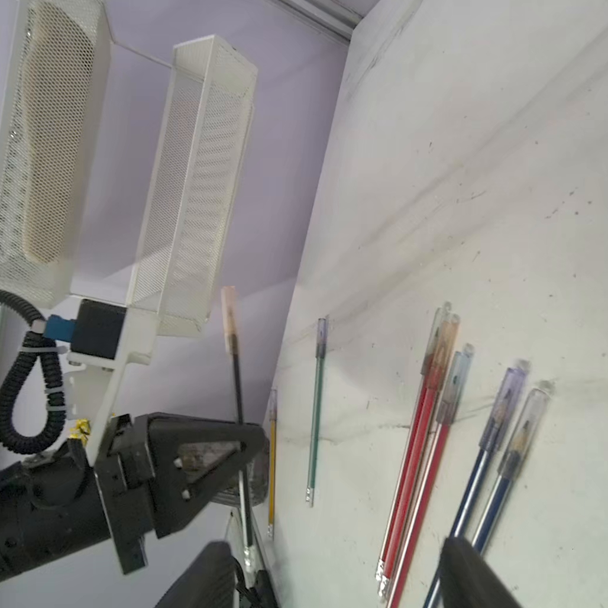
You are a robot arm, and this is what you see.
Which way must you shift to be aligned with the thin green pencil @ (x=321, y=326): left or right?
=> left
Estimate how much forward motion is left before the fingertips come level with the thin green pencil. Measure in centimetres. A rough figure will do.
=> 39 centimeters
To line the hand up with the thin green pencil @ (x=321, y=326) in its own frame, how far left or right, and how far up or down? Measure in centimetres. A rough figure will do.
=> left 2 centimeters, then down 13 centimeters
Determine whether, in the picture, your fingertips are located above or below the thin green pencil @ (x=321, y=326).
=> below
